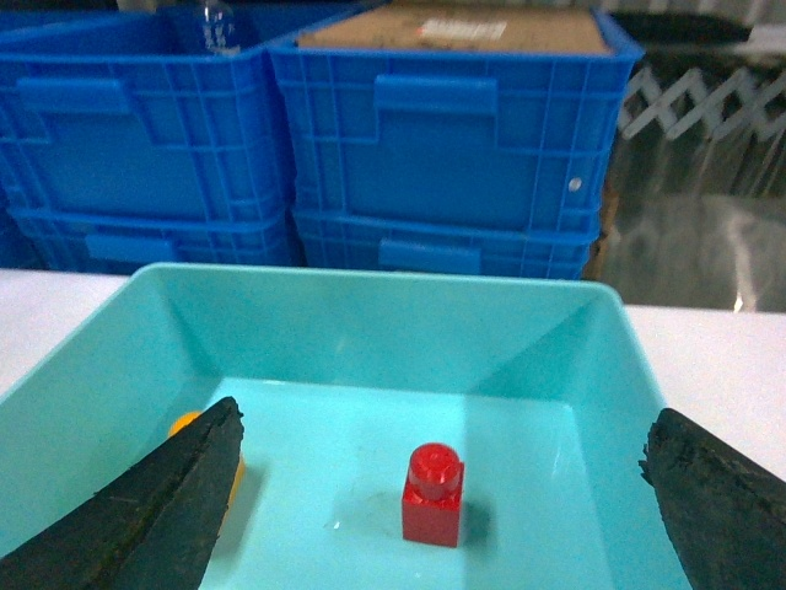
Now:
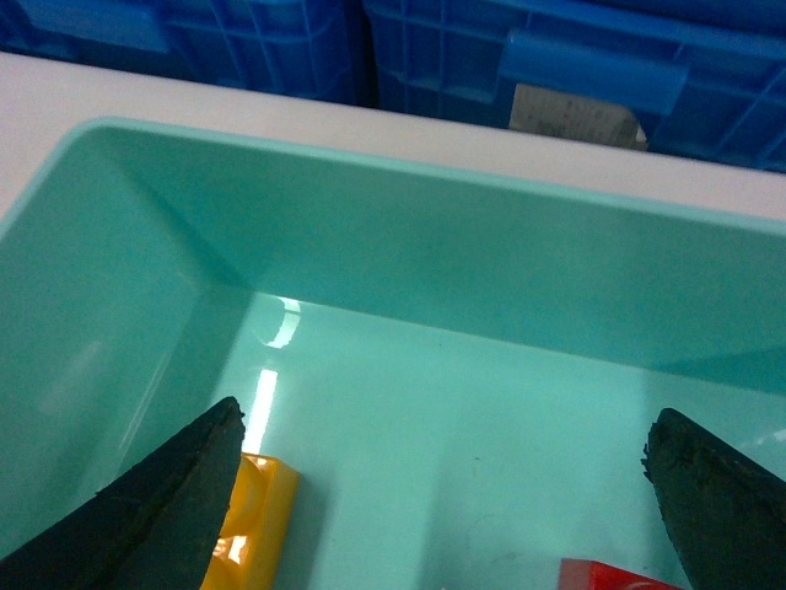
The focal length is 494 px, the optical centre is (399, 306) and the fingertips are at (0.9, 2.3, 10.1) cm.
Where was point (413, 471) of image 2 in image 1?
[319, 458]
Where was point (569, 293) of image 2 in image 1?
[418, 345]
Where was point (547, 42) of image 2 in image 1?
[401, 243]
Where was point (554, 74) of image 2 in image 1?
[409, 259]
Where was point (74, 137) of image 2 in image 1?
[139, 273]
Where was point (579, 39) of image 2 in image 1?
[419, 241]
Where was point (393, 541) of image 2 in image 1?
[304, 494]
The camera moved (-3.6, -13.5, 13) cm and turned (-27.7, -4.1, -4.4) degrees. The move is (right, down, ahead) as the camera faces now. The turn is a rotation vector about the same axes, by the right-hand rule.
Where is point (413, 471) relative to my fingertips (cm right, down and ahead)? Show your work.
Same point in image 1: (319, 458)
Lens distortion: small
With the camera's turn undone = (319, 458) rotated by (27.7, 4.1, 4.4) degrees = (355, 208)
Shift in y = 208 - 471 = -263 px
Pixels from centre = 208 - 306 = -98 px
Depth = (focal length · move down - pixels from centre · move ahead) / shift = (494 · (-13.5) - (-98) · 13) / (-263) = (-6669 - (-1274)) / (-263) = -5395 / (-263) = 20.5 cm
Right of the camera = (x - centre x) · depth / focal length = (413 - 399) · 20.5 / 494 = 0.6 cm
Down from the camera = (y - centre y) · depth / focal length = (471 - 306) · 20.5 / 494 = 6.8 cm
Offset = (right, down, depth) - fingertips = (0.6, 6.8, 20.5) - (0.9, 2.3, 10.1) = (-0.3, 4.5, 10.4) cm
Would the fingertips close on that exact spot? no
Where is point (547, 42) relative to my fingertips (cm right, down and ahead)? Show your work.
Same point in image 1: (401, 243)
Lens distortion: small
With the camera's turn undone = (401, 243) rotated by (27.7, 4.1, 4.4) degrees = (458, -38)
Shift in x = 458 - 547 = -89 px
Pixels from centre = 458 - 399 = 59 px
Depth = (focal length · move right - pixels from centre · move ahead) / shift = (494 · (-3.6) - 59 · 13) / (-89) = (-1778.4 - 767) / (-89) = -2545.4 / (-89) = 28.6 cm
Right of the camera ≈ 8.7 cm
Down from the camera ≈ -15.5 cm
Offset = (right, down, depth) - fingertips = (8.7, -15.5, 28.6) - (0.9, 2.3, 10.1) = (7.8, -17.8, 18.5) cm
Would the fingertips close on that exact spot? no
